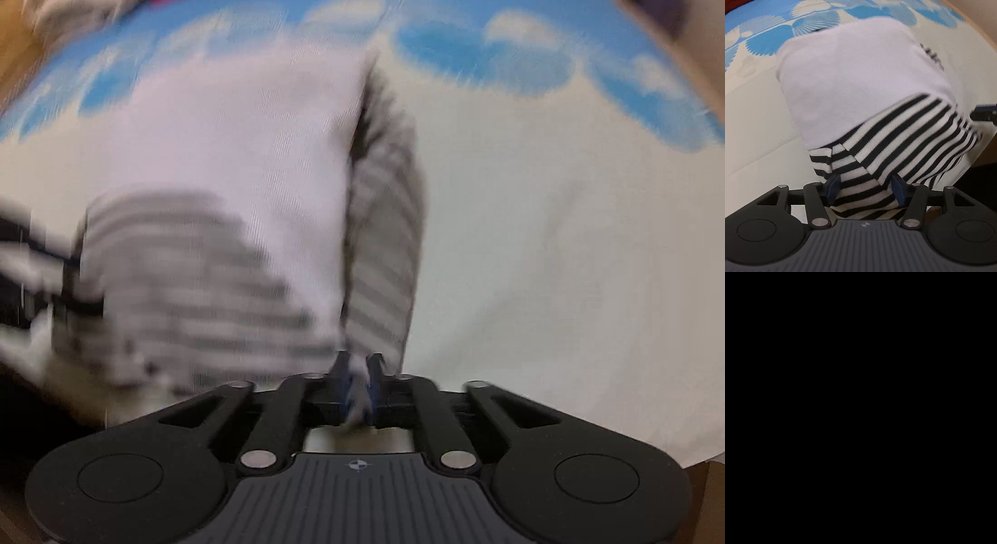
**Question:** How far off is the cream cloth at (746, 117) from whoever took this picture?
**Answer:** 212 millimetres.

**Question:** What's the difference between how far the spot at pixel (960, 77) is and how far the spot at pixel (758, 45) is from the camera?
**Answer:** 45 millimetres.

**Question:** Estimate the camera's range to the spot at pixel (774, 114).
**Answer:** 220 millimetres.

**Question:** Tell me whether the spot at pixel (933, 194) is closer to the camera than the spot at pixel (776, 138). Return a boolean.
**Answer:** True

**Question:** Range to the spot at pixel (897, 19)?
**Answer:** 375 millimetres.

